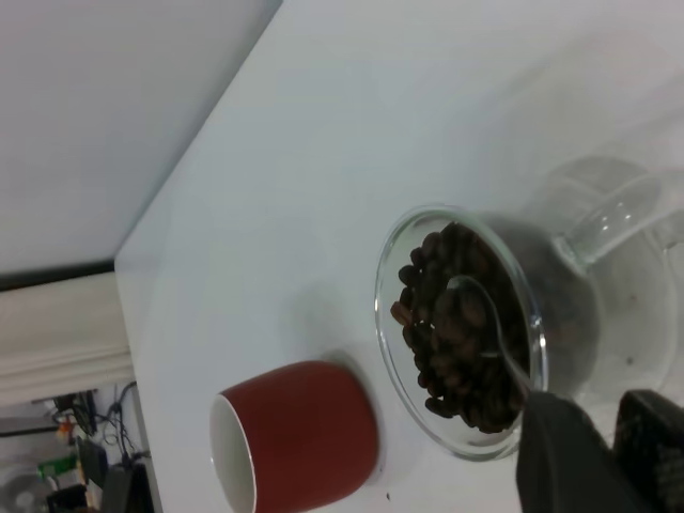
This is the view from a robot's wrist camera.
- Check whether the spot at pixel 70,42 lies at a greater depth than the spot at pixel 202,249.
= no
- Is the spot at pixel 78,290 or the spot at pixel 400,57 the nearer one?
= spot at pixel 400,57
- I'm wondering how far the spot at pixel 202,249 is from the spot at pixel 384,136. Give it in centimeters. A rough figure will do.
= 33
